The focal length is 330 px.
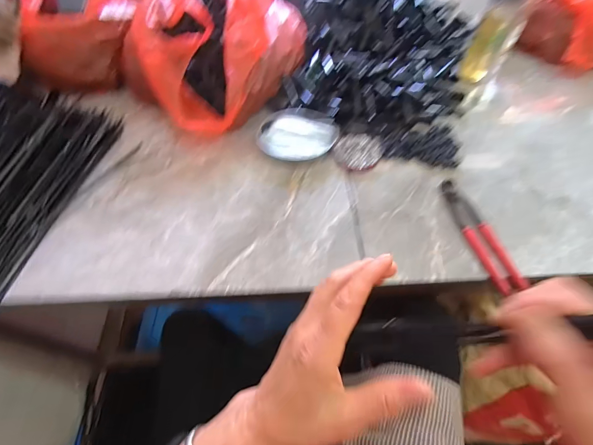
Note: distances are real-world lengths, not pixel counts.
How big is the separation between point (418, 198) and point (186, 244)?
0.377 m

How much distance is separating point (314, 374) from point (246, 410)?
0.245 ft

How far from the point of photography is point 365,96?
61.7 centimetres

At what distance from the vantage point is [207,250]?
0.479m

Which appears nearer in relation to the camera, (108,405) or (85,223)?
(85,223)

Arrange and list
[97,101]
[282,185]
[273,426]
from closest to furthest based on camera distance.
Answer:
1. [273,426]
2. [282,185]
3. [97,101]

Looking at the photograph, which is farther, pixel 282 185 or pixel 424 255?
pixel 282 185

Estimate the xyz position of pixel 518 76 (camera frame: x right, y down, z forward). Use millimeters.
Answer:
(505, -332, 740)

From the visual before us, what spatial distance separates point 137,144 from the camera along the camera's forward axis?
58.2 cm

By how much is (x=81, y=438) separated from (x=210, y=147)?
0.849 meters

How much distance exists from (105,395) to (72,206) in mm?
693

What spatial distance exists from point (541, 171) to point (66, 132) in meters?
0.829

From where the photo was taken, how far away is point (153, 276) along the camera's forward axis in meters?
0.459

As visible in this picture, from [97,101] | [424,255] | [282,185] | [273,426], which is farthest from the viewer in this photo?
[97,101]

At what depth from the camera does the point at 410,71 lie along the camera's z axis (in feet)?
2.240

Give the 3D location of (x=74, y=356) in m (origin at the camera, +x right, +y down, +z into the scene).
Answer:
(-0.573, 0.346, 0.840)

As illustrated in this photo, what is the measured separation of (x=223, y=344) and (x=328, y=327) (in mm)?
567

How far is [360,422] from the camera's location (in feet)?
0.676

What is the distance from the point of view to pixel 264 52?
58.5 cm

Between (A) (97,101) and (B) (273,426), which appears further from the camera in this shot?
(A) (97,101)

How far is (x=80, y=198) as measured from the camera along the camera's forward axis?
1.689 ft

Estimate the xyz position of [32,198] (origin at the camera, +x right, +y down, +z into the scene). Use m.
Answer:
(-0.396, -0.036, 0.488)

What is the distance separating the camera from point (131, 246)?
1.586ft
